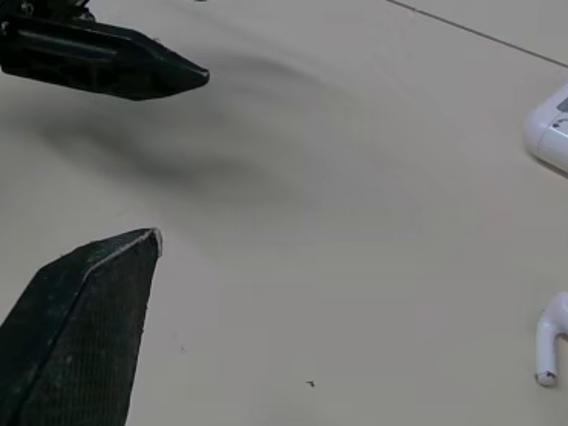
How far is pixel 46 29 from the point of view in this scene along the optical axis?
8.83 inches

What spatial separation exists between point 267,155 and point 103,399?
0.202 m

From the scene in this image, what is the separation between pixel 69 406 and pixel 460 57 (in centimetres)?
27.6

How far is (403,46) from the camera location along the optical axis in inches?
12.32

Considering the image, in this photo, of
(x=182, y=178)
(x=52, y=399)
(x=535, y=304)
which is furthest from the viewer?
(x=182, y=178)

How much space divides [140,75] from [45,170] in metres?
0.100

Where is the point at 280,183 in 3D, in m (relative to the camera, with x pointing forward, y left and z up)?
(0.259, 0.001, 0.013)

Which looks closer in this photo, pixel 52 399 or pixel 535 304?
pixel 52 399

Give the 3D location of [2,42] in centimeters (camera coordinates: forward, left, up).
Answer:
(22.4, 10.5, 6.4)

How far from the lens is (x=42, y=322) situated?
6.9cm

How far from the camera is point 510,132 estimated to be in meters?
0.256

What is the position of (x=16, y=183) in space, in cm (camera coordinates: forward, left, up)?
(29.1, 12.8, 1.5)

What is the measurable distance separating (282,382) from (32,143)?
19.4 cm

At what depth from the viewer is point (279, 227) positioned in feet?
0.794

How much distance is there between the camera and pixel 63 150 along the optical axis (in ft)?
0.987

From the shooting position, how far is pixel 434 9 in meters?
0.332

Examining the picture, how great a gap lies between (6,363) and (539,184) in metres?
0.215

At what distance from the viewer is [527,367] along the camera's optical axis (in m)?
0.180

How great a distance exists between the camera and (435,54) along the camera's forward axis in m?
0.304

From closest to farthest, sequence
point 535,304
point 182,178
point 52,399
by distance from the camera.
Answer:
point 52,399
point 535,304
point 182,178

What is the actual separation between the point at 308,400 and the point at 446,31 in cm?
21.9

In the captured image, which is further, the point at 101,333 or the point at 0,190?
the point at 0,190

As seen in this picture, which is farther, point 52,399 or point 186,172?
point 186,172
